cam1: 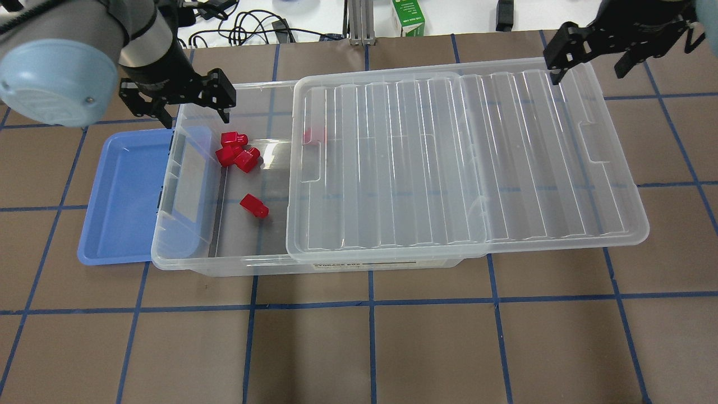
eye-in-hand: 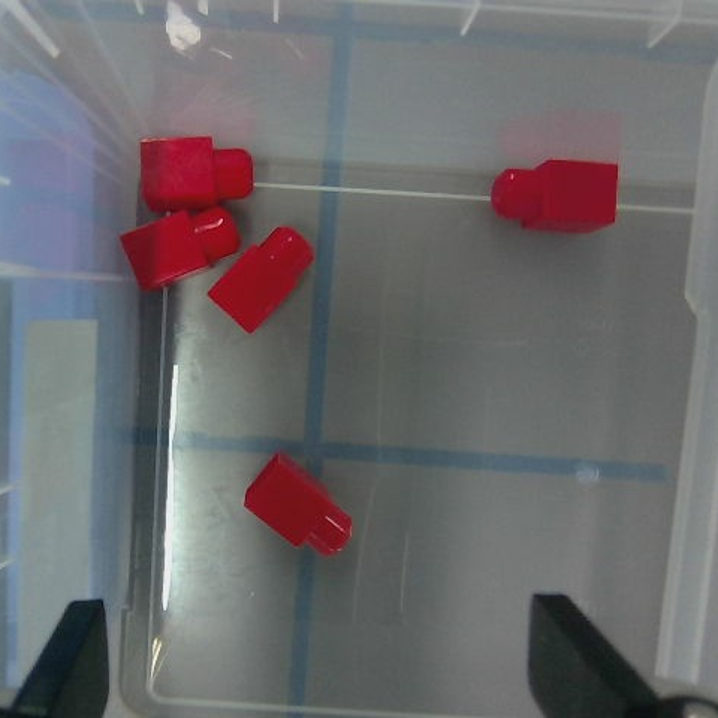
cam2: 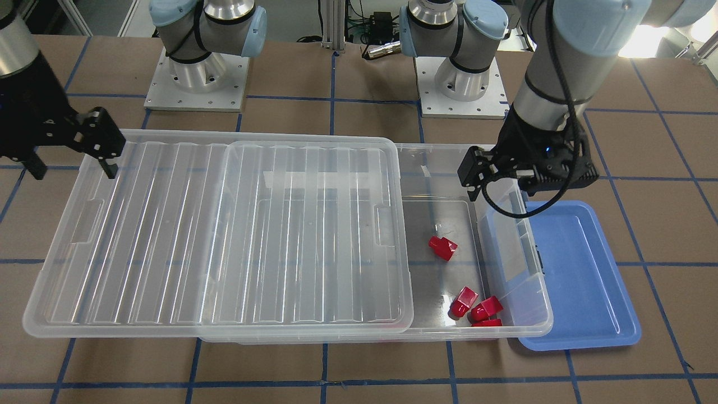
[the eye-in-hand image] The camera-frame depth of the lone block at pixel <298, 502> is 370 millimetres.
